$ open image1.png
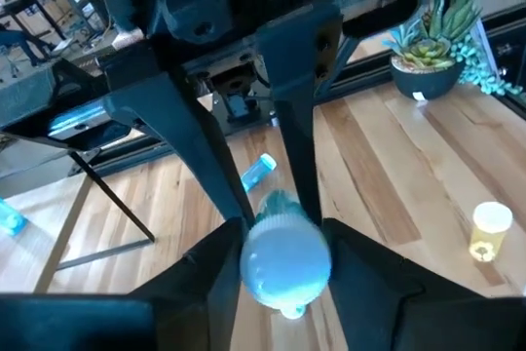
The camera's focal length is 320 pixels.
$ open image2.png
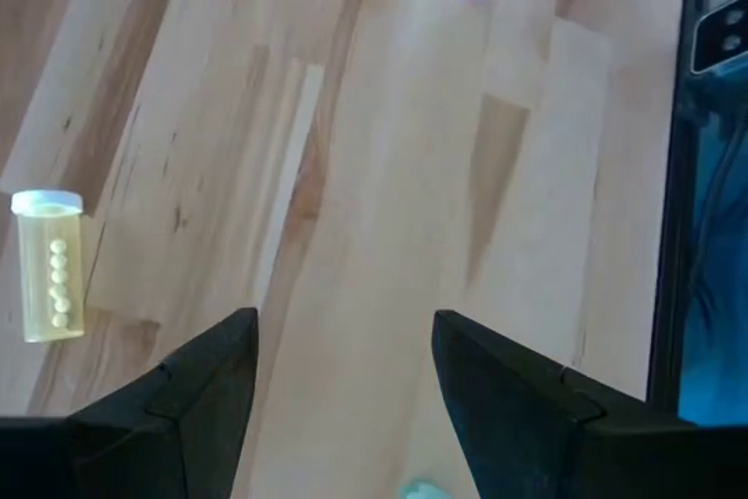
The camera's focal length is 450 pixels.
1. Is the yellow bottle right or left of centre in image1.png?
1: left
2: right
2
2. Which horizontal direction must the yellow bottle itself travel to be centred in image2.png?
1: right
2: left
1
